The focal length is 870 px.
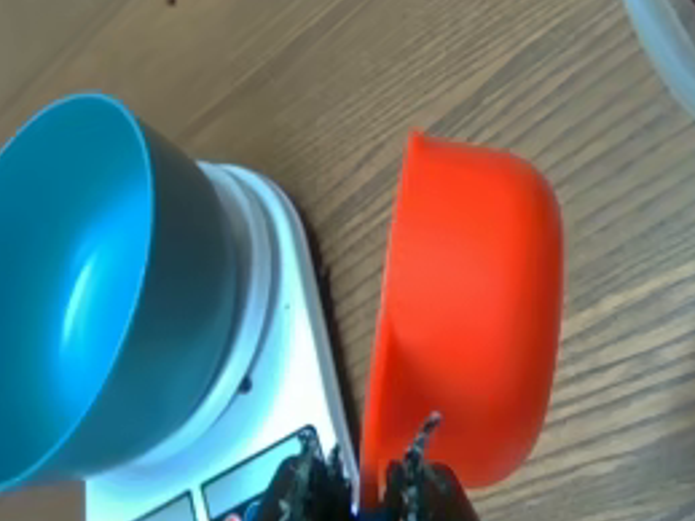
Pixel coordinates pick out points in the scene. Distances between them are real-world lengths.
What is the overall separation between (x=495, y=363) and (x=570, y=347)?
0.200m

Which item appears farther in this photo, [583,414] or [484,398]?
[583,414]

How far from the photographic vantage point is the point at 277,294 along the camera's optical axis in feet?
1.261

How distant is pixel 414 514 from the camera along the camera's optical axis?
0.262ft

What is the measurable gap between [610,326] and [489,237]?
194 millimetres

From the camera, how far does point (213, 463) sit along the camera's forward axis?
15.12 inches

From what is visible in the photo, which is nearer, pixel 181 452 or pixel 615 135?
pixel 615 135

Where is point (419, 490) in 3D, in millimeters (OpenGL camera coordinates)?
(7, -22, -84)

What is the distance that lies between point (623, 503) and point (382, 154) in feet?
0.617

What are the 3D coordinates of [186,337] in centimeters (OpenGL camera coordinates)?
(-6.1, -2.9, -34.1)

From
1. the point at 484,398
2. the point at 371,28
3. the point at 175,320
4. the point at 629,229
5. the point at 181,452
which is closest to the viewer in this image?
the point at 484,398

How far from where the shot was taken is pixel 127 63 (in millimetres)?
581

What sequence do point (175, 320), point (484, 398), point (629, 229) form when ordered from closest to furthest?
point (484, 398) → point (629, 229) → point (175, 320)

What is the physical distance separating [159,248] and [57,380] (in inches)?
5.84

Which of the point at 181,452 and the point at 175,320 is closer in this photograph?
the point at 175,320

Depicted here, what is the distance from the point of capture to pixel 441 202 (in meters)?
0.129

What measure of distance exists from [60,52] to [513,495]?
0.497 metres

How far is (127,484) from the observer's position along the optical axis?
0.416 meters

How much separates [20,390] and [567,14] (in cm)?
30.4

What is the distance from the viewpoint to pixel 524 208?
13.1 cm

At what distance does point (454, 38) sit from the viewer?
0.392m

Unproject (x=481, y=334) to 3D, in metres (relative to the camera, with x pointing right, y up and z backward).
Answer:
(0.019, -0.010, -0.121)

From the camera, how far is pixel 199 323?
345 millimetres
